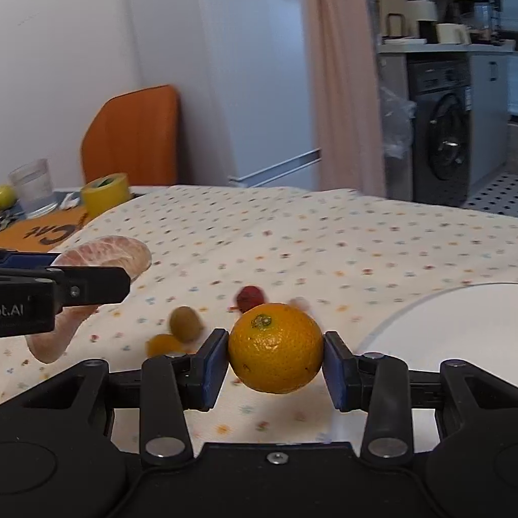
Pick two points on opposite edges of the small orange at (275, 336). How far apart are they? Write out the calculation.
Actual size ≈ 3.3 cm
Endpoints: (275, 303), (275, 393)
Size in the image = 393 - 303 = 90 px
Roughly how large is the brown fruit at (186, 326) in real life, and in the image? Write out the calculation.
Actual size ≈ 2.8 cm
Endpoints: (177, 308), (193, 341)
Size in the image = sqrt((193 - 177)^2 + (341 - 308)^2) = 37 px
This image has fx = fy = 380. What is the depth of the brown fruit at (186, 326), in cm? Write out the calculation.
Distance = focal length * actual size / size in the image = 380 * 2.8 / 37 = 28.8 cm
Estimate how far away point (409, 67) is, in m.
1.338
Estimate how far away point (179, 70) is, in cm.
103.3
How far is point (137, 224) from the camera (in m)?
0.489
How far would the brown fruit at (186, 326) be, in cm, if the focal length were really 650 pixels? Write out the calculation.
Distance = focal length * actual size / size in the image = 650 * 2.8 / 37 = 49.2 cm
